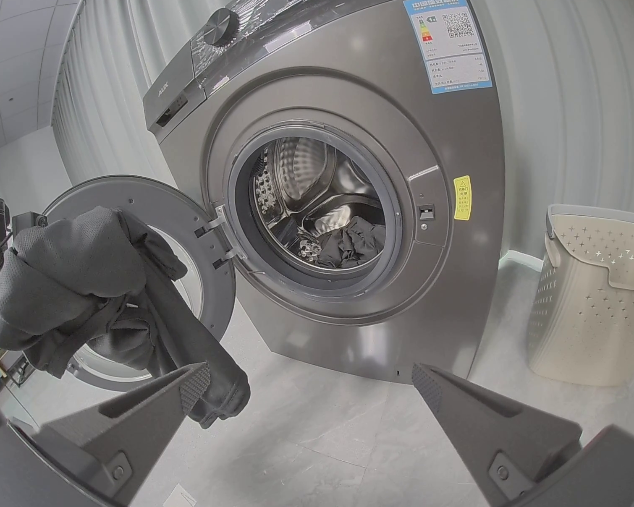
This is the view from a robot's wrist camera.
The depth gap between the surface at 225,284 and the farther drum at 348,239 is 79 millimetres.
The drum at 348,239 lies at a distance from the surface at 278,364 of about 476 millimetres.
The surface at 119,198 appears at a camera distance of 290 millimetres.
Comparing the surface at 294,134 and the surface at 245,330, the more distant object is the surface at 245,330.
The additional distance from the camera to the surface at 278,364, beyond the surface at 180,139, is 320 millimetres.
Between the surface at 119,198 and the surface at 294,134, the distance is 322 millimetres.
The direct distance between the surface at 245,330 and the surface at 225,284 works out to 506 millimetres.
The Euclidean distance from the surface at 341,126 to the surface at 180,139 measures 323 millimetres.
